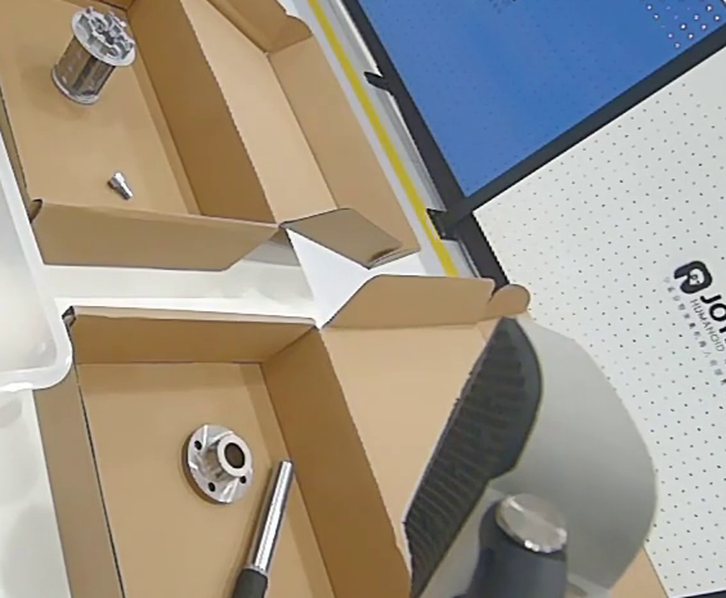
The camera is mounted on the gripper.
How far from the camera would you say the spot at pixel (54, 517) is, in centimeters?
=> 31.4 centimeters
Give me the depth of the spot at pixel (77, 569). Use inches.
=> 11.8 inches
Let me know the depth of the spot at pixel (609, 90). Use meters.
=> 2.220 meters
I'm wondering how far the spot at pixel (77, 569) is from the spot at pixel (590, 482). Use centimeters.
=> 30.0 centimeters
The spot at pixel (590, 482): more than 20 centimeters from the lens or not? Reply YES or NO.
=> NO
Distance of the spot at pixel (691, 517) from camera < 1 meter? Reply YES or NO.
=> NO
